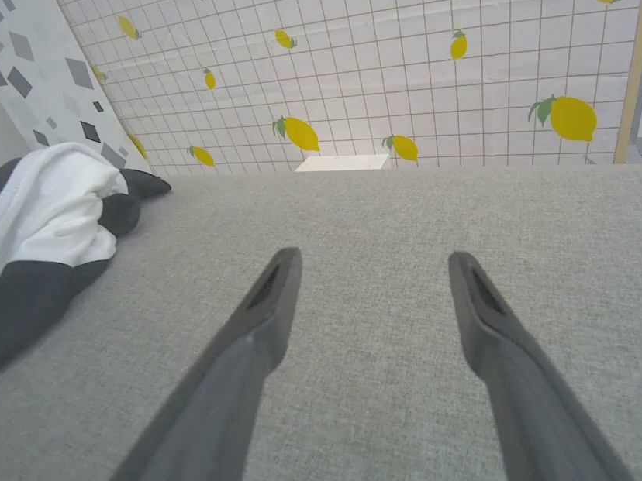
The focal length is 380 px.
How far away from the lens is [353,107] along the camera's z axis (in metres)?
0.830

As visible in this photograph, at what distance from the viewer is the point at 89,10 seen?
95.4 cm

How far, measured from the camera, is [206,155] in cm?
111.1

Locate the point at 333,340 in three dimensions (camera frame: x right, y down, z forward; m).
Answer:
(0.006, 0.049, 0.191)

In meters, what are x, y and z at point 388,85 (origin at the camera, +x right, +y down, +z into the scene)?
(0.139, -0.320, 0.765)

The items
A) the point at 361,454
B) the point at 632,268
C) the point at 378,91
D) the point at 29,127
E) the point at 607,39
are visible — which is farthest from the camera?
the point at 29,127

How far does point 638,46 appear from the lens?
1.778 ft

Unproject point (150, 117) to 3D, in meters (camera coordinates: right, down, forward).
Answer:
(-0.472, -0.346, 1.102)

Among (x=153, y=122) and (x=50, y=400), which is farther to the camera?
(x=153, y=122)

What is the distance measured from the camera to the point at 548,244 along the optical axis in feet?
0.678

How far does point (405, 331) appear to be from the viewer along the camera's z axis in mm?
184

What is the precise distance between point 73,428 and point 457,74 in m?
0.747

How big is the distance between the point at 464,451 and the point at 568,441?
3.71 inches

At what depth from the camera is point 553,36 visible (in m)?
0.587

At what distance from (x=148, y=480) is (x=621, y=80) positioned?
807mm

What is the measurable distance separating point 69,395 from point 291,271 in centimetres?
17.9

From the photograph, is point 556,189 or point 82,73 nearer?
point 556,189

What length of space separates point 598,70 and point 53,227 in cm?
77.6

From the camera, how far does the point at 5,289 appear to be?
24.5 cm

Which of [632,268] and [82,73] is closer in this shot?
[632,268]

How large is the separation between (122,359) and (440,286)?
0.179 m

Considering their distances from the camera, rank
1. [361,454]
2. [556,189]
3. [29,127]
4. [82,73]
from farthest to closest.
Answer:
1. [29,127]
2. [82,73]
3. [556,189]
4. [361,454]

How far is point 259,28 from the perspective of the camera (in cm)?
80.7
